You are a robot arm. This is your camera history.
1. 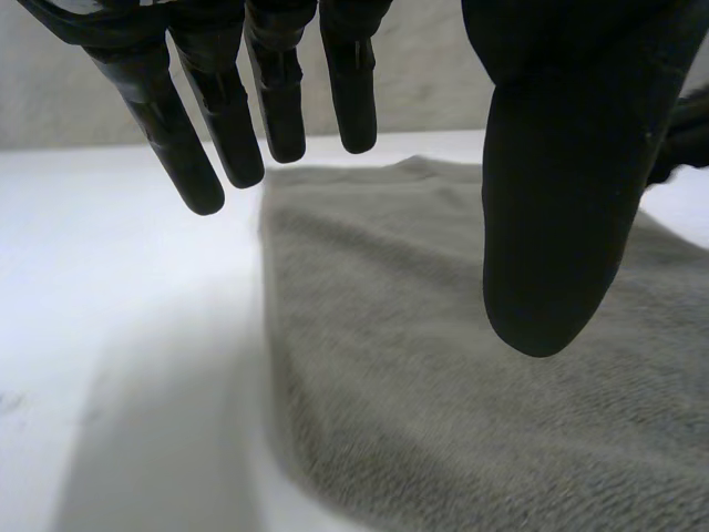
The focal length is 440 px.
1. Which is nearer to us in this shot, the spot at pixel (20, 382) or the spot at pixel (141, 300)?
the spot at pixel (20, 382)
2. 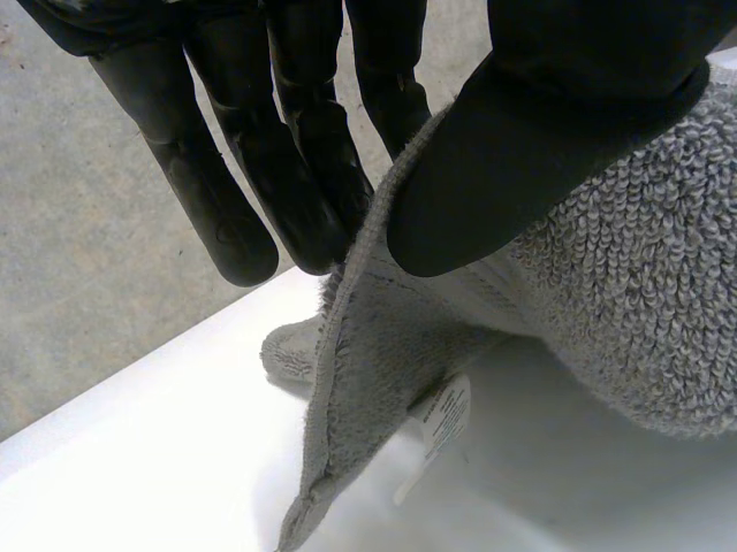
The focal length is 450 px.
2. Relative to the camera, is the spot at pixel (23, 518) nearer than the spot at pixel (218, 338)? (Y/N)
Y
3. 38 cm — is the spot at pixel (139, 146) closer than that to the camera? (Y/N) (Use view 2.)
N
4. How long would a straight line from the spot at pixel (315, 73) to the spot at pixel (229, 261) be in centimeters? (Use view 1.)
49.6 cm
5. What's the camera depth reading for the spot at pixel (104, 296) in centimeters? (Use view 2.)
59.8 cm
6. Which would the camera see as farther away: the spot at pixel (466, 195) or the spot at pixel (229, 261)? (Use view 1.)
the spot at pixel (466, 195)
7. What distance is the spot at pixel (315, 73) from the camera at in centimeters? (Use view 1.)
71.7 cm
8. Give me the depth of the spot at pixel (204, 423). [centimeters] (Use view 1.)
20.4 cm
